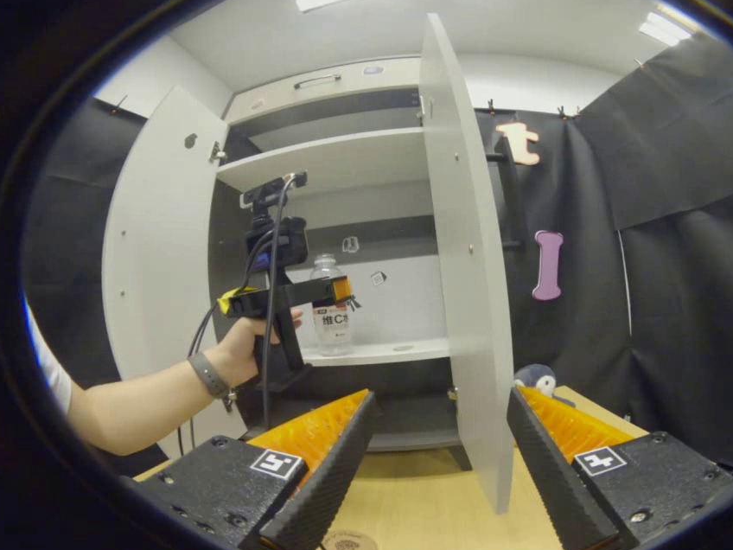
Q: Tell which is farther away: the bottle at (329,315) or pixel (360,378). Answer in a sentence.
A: Given the bottle at (329,315) and pixel (360,378), the farther one from the lens is pixel (360,378).
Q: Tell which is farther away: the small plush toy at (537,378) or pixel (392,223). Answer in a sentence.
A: Given the small plush toy at (537,378) and pixel (392,223), the farther one from the lens is pixel (392,223).
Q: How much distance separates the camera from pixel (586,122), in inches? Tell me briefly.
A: The camera sees pixel (586,122) at a depth of 30 inches.
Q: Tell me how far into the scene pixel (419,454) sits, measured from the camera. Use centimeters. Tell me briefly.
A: The depth of pixel (419,454) is 51 centimeters.
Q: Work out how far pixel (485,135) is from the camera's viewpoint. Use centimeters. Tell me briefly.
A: The camera sees pixel (485,135) at a depth of 94 centimeters.
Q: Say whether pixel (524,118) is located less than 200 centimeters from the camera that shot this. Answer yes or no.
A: yes
